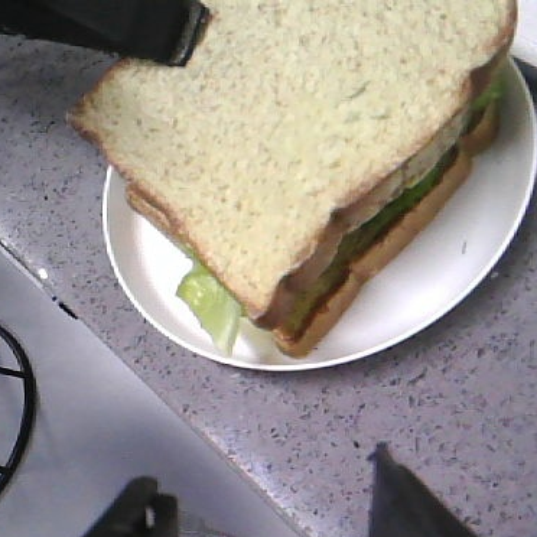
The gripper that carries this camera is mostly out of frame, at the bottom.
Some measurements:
Q1. left or right to line up w/ the bread @ <306, 108>?
A1. Right.

Q2. How far ahead of your fingertips is the bread @ <306, 108>, counting only the way the gripper faces?
A2. Approx. 153 millimetres.

Q3. Point the gripper at the bread @ <306, 108>: going by the camera picture, up or down?
A3. Up.

